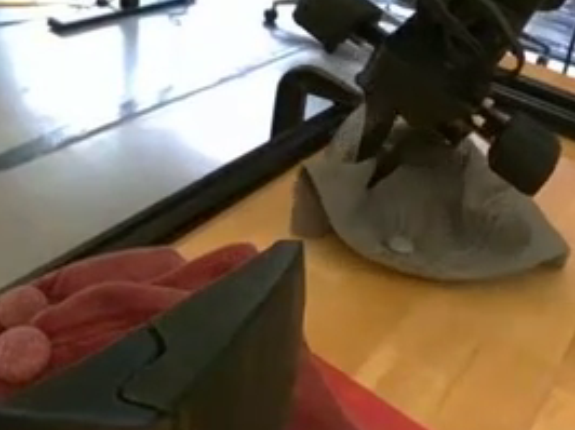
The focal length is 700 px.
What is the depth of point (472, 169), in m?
0.526
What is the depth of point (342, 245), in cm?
47.7
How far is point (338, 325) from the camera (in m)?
0.408
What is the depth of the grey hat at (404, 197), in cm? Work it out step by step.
Physical size ≈ 19.7 cm
Edge pixels: (303, 168), (567, 245)
Size in the image = √((567 − 303)² + (245 − 168)²) = 275 px
Distance = focal length × physical size / size in the image = 700 × 19.7 / 275 = 50.1 cm
